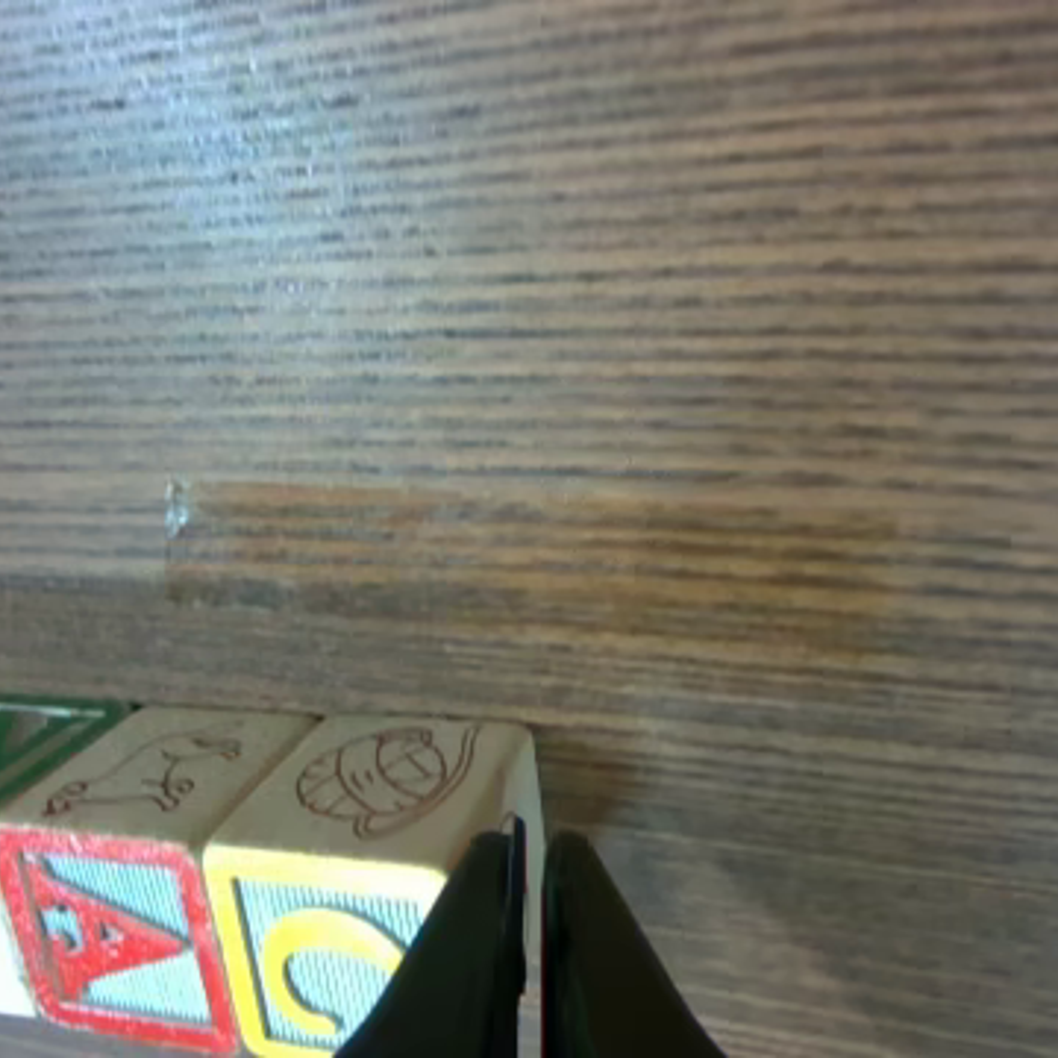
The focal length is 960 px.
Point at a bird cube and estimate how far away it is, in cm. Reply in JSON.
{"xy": [336, 850], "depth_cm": 9.9}
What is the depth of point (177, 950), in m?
0.11
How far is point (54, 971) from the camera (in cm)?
11.5
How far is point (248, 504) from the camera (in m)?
0.12
